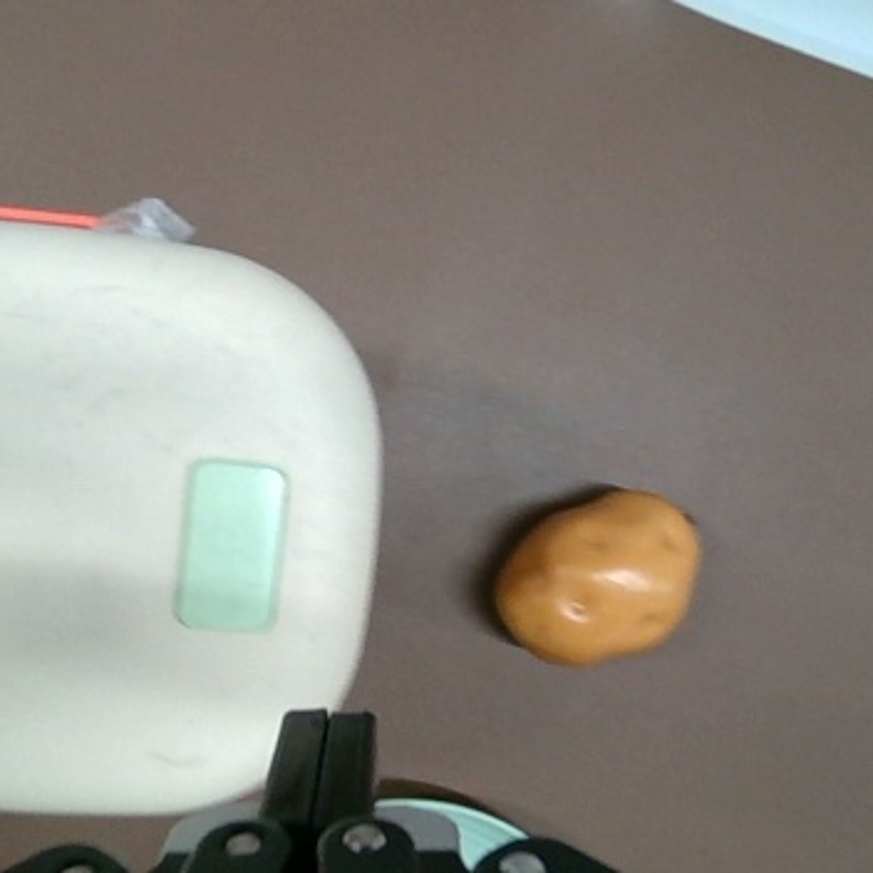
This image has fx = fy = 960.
Q: If a cursor that belongs on the brown potato sat on the small pale green button at (x=229, y=569) instead, which way would it be off, left or right?
A: left
Q: Starting at the brown potato and applying the offset to the small pale green button at (x=229, y=569) twice, on which side of the small pale green button at (x=229, y=569) do you land, left or right?
A: left
Q: Is it a mistake to try to cover the brown potato with a cloth cut exactly to the outline of the small pale green button at (x=229, y=569)?
A: yes
Q: If the camera's near clipping plane were pushed steadily outward, which of the brown potato or the small pale green button at (x=229, y=569) would get clipped first?
A: the small pale green button
